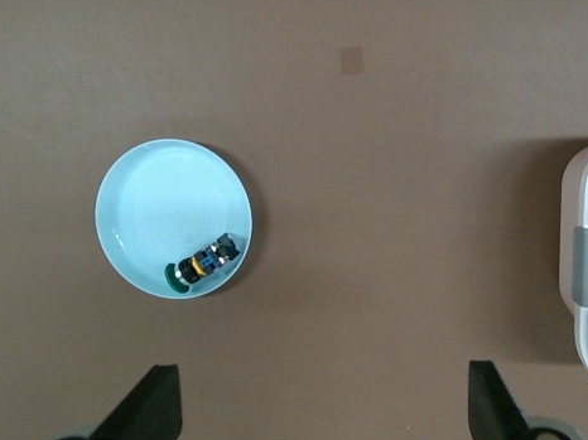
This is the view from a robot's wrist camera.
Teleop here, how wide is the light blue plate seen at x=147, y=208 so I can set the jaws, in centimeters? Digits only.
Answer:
18.5
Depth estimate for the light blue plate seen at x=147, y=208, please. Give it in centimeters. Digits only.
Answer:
57.2
